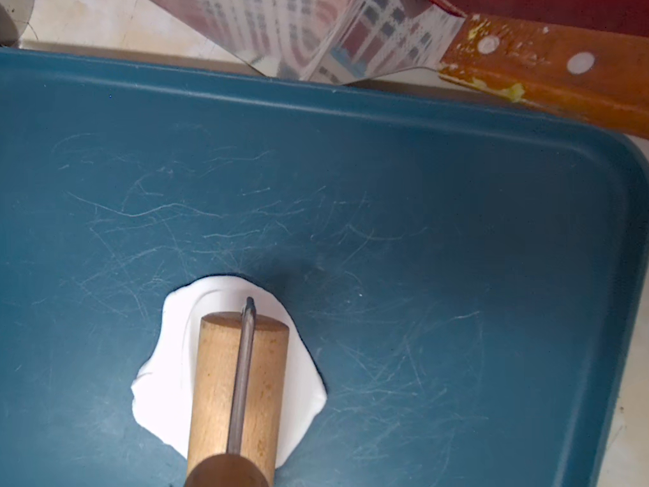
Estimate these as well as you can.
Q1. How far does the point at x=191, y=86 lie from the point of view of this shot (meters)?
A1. 0.225 meters

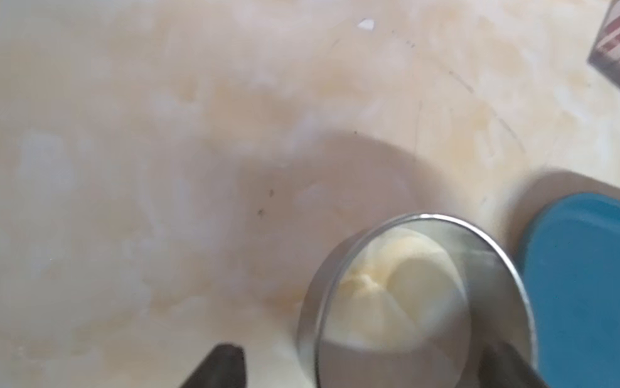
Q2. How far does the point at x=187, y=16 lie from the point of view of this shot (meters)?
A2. 0.154 meters

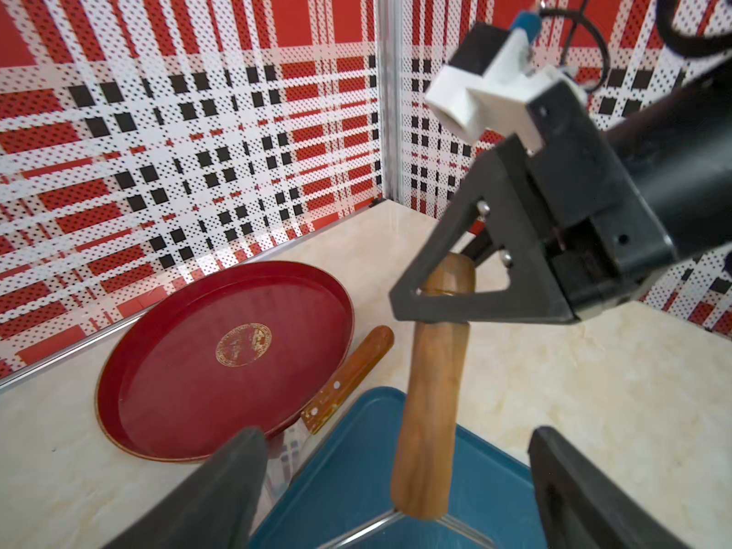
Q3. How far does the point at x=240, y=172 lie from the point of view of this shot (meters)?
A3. 0.575 meters

